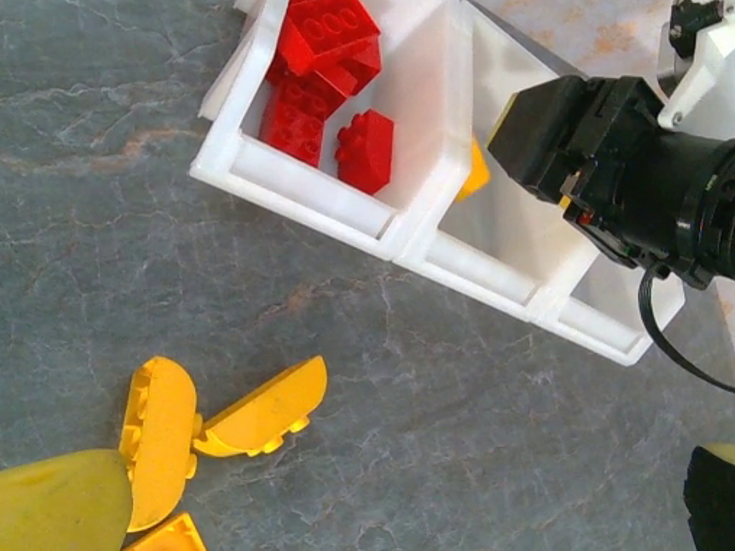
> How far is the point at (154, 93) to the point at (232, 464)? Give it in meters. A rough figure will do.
approximately 0.19 meters
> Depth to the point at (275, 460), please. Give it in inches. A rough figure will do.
approximately 11 inches
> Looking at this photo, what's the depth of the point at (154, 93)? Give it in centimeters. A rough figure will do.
approximately 30 centimeters
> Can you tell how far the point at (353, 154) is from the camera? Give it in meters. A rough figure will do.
approximately 0.35 meters
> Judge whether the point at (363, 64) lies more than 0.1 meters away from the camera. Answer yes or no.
yes
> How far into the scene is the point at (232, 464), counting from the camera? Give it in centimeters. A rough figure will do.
approximately 26 centimeters
